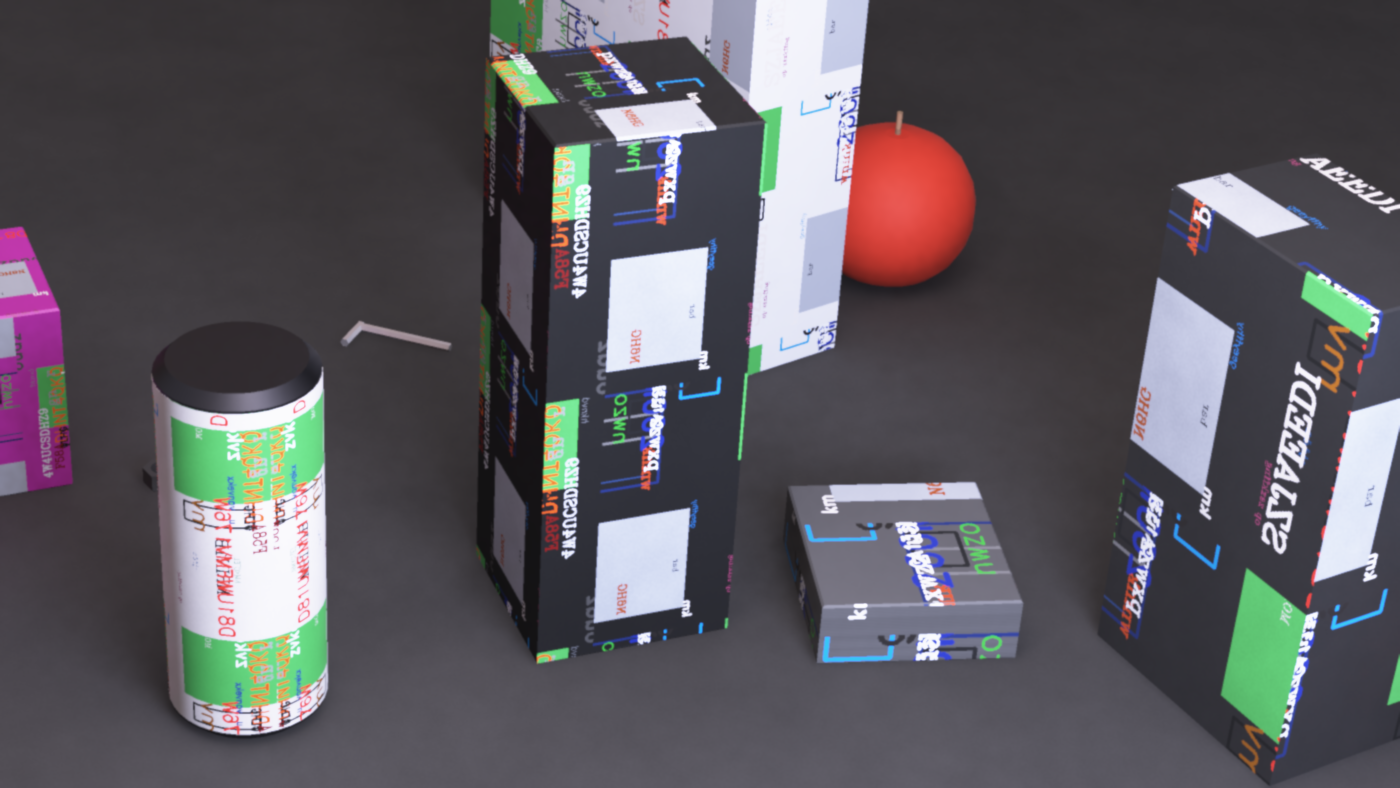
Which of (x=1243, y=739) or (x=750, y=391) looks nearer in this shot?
(x=1243, y=739)

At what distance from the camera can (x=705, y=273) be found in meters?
0.866

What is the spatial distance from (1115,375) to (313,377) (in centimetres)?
41.8

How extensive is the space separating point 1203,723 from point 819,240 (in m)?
0.280

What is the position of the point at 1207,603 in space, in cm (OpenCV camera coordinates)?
(17.2, 7.1, 89.6)

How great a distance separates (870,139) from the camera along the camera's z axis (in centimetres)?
114.8

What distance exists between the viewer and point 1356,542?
2.779ft

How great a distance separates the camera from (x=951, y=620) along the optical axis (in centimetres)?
93.0

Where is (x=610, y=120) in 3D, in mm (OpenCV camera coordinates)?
(-28, -87, 838)

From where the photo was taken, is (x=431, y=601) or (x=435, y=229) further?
(x=435, y=229)

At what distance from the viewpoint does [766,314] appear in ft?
3.579

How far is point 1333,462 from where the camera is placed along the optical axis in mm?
825

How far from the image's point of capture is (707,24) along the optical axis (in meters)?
1.039

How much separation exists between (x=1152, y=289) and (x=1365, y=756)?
1.086 feet

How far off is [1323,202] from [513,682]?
31.7 centimetres

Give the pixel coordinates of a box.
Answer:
(900, 573)

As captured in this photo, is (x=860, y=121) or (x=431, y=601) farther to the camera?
(x=860, y=121)

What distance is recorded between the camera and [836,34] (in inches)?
41.02
